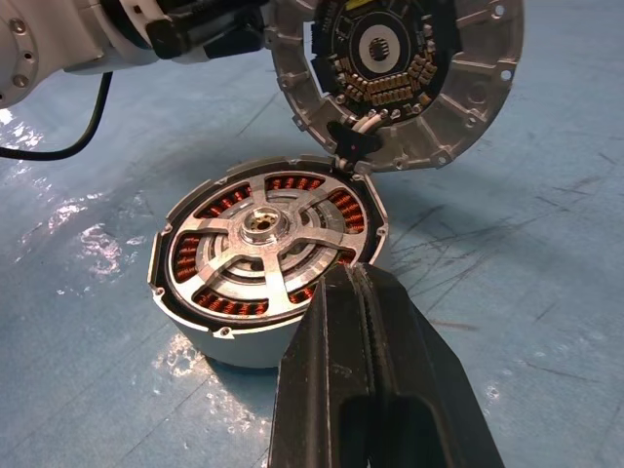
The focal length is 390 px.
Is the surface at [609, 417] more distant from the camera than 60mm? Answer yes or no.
Yes.
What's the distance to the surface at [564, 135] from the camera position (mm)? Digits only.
200
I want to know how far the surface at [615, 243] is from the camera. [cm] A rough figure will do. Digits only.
15
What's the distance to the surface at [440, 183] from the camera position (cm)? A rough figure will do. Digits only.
19
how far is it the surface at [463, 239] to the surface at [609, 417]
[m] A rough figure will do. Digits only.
0.08
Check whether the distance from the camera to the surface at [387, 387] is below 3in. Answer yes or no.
Yes.
